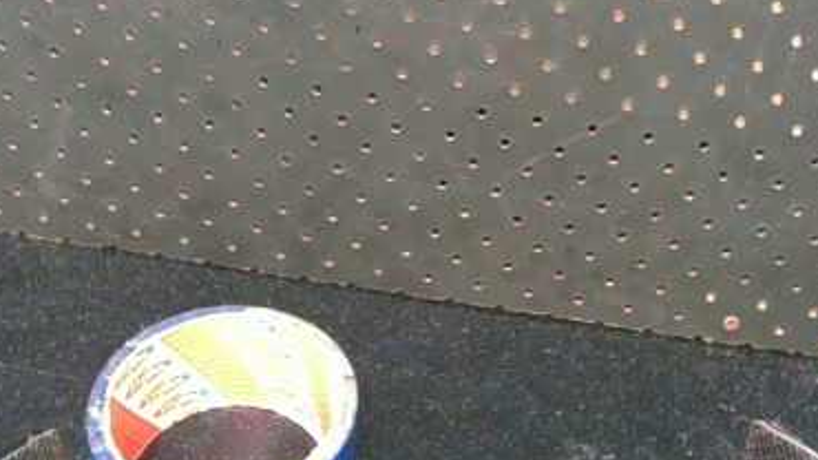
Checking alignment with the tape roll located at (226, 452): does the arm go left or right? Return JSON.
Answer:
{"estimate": "left"}
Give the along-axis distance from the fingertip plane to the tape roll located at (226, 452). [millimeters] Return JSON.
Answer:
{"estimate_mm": 129}
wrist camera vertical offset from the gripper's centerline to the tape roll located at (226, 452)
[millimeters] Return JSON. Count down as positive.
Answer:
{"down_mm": 141}
